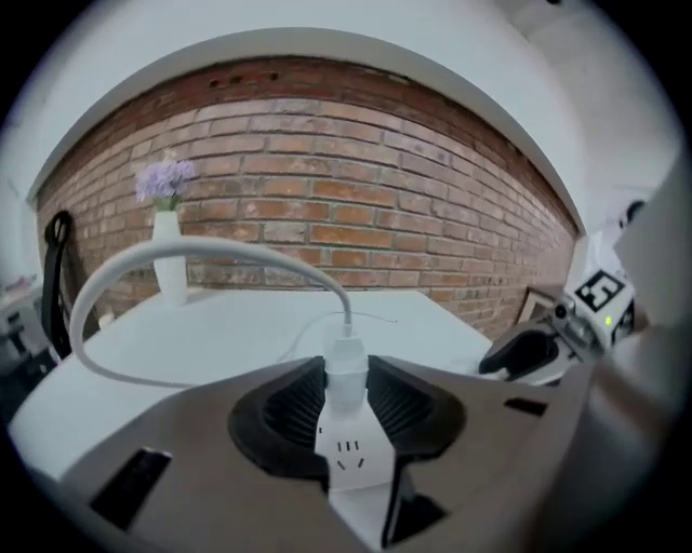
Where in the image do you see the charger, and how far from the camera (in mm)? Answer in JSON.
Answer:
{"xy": [346, 373], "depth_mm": 95}

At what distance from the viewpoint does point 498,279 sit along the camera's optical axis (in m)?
0.622

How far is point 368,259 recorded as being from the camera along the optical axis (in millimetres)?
469

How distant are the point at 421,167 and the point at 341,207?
281mm

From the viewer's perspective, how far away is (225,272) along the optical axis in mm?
403

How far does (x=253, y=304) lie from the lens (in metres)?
0.355

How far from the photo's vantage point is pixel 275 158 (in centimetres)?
34.6

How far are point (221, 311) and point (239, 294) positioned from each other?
0.306 feet

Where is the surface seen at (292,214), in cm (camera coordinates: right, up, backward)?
(-13.9, 16.0, -39.6)

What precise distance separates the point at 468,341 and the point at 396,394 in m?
0.291

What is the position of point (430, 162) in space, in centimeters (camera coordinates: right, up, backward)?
(26.4, 35.6, -41.6)

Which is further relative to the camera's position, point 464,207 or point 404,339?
point 464,207

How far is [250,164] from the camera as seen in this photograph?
0.338m

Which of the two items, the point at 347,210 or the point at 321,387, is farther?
the point at 347,210

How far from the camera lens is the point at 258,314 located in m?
0.315

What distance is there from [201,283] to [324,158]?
1.644ft

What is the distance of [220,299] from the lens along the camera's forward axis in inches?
13.90

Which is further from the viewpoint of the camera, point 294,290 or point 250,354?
point 294,290
